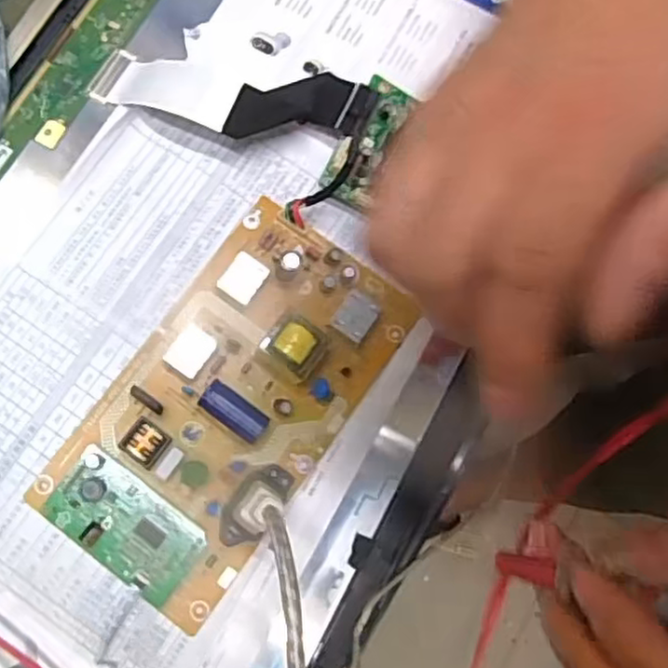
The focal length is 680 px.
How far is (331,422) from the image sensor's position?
37.5 centimetres

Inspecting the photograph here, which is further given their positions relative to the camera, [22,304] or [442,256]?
[22,304]

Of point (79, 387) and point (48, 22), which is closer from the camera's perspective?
point (79, 387)

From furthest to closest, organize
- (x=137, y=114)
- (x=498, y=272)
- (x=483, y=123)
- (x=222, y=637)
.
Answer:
(x=137, y=114) → (x=222, y=637) → (x=483, y=123) → (x=498, y=272)

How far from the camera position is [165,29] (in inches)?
16.15

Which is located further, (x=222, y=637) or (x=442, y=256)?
(x=222, y=637)

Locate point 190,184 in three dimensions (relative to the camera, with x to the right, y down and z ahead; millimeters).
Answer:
(-85, -88, 387)

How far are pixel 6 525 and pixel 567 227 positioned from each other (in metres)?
0.29

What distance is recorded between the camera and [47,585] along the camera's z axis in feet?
1.07

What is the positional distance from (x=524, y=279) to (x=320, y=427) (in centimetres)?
20.2

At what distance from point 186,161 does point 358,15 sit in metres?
0.14

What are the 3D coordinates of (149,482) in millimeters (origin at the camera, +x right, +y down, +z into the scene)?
(-98, 78, 343)

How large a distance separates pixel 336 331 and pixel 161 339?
0.10 meters

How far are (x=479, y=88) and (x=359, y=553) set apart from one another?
9.47 inches

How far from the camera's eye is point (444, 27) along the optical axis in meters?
0.43

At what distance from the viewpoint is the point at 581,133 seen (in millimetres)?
200

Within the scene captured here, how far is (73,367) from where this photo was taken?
13.87 inches

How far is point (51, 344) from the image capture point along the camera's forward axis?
35.2 cm

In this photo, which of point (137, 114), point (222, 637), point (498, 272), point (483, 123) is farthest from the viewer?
point (137, 114)

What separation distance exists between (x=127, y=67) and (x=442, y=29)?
19.4 cm

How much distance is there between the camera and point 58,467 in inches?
13.33

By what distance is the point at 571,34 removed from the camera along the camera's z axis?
0.23 metres

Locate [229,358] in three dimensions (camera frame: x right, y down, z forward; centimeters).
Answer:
(-5.9, 1.3, 36.8)
